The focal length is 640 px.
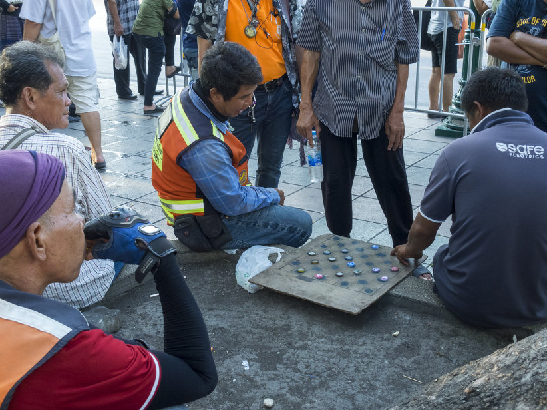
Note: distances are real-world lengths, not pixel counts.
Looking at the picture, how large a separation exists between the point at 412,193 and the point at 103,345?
13.3 feet

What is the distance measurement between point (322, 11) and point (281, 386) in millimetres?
2134

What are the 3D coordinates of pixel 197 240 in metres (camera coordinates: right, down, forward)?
(-0.42, 0.20, 3.56)

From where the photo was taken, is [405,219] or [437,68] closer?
[405,219]

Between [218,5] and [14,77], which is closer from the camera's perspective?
[14,77]

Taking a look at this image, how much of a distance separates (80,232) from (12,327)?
0.32 m

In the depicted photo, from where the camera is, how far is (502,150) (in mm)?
2628

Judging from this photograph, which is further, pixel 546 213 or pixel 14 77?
pixel 14 77

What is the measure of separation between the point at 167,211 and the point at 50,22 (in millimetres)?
3292

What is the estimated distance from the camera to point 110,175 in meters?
5.93

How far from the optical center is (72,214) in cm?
164

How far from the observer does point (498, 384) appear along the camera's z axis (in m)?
1.50

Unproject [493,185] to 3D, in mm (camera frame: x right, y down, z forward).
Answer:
(898, -80, 2614)

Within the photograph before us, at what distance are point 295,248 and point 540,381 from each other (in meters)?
2.39

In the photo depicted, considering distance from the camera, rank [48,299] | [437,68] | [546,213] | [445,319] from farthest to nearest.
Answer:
[437,68]
[445,319]
[546,213]
[48,299]

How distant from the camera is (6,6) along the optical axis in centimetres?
811

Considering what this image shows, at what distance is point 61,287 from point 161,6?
19.9ft

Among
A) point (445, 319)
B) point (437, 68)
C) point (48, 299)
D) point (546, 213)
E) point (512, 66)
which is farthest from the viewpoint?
point (437, 68)

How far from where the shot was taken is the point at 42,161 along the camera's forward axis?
5.08 feet

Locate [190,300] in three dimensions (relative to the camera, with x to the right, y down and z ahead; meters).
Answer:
(-0.25, 0.28, 1.93)

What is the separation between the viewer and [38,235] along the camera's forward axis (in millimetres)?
1545

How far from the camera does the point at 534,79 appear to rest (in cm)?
350

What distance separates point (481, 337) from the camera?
2.94 metres
